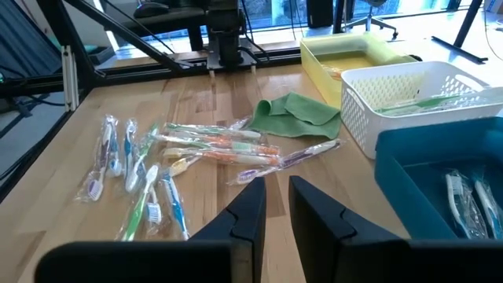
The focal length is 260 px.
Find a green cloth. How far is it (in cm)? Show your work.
Location: (292, 116)
Edges: (256, 107), (340, 126)
Span in the image = sqrt((340 - 256)**2 + (126 - 107)**2) = 86 px
Actual span ~ 15.6 cm
Distance from the camera = focal length * actual span / span in the image = 260 * 15.6 / 86 = 47.2 cm
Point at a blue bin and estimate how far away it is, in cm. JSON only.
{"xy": [421, 152], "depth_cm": 35.7}
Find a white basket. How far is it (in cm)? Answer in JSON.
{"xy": [378, 86], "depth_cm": 45.0}
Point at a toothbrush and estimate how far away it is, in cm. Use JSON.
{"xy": [152, 172], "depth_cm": 36.9}
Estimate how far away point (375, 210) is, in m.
0.32
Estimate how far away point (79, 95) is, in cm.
59.6
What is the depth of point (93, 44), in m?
3.00
